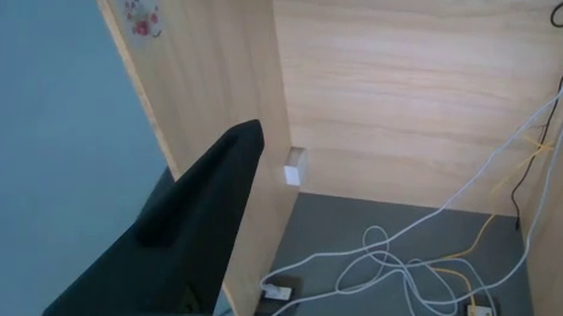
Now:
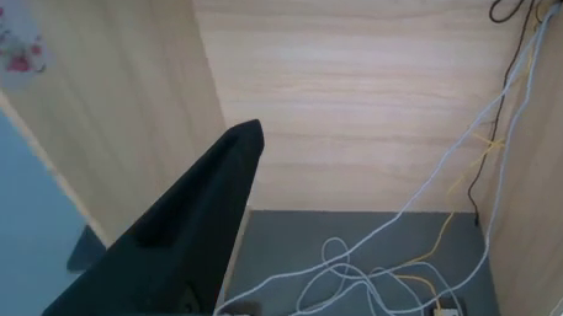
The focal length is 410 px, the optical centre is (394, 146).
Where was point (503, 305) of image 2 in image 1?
[537, 309]
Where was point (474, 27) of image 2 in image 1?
[535, 30]
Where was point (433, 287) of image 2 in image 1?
[468, 282]
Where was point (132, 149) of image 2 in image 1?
[212, 115]
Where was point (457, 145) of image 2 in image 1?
[505, 146]
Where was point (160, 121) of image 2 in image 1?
[236, 94]
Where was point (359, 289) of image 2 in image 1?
[396, 277]
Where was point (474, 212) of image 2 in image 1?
[516, 215]
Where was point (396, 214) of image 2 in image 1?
[436, 210]
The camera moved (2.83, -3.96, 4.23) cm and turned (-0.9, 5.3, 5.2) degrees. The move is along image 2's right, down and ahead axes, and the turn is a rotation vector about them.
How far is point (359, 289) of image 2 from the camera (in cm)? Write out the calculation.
Same point in image 1: (396, 277)
Lens distortion: small
Corrected for the turn = (396, 277) rotated by (0.9, -5.3, -5.2) degrees = (370, 271)
Disparity in y = 271 − 289 = -18 px
Pixels from centre = 271 − 146 = 125 px
Depth = (focal length × move down − pixels from centre × move ahead) / disparity = (410 × (-3.96) − 125 × 4.23) / (-18) = (-1623.6 − 528.75) / (-18) = -2152.35 / (-18) = 119.6 cm
